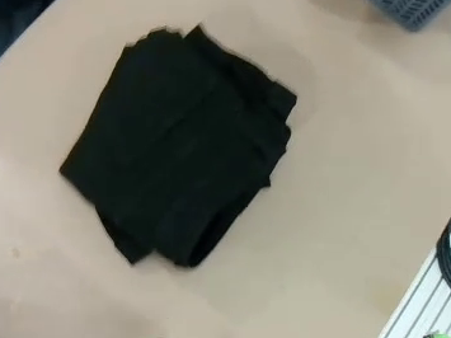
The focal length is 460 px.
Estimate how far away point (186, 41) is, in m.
0.44
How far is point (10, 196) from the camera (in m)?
0.47
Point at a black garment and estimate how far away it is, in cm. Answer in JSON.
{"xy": [184, 136], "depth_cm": 44.0}
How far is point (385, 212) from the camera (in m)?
0.56
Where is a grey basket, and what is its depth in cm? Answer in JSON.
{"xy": [410, 0], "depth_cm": 56.2}
